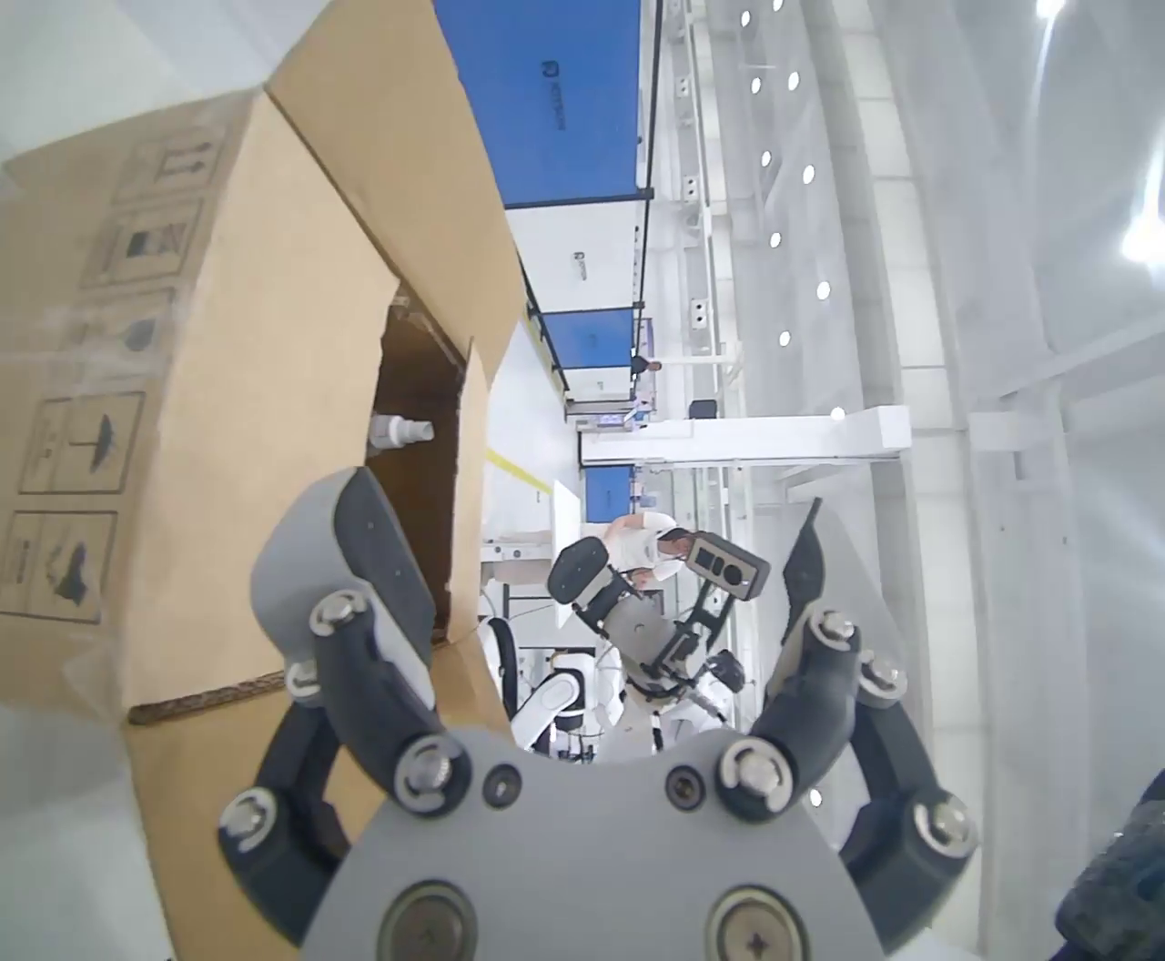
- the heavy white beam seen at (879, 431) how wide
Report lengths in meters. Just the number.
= 0.58
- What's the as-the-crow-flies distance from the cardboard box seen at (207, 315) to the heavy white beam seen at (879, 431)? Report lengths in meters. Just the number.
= 5.04
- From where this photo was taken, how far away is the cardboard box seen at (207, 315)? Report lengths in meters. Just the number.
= 0.14
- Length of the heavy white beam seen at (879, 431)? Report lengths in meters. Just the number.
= 3.93
